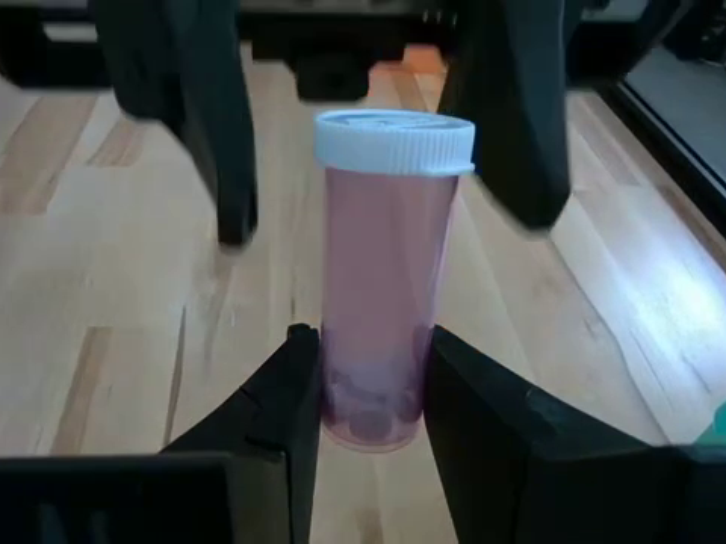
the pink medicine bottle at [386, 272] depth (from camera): 0.082m
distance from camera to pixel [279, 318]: 0.252m
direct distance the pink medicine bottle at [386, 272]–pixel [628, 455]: 0.046m
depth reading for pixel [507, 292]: 0.288m
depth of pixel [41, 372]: 0.211m
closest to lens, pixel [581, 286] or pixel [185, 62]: Pixel [185, 62]
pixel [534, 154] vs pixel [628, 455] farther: Pixel [534, 154]
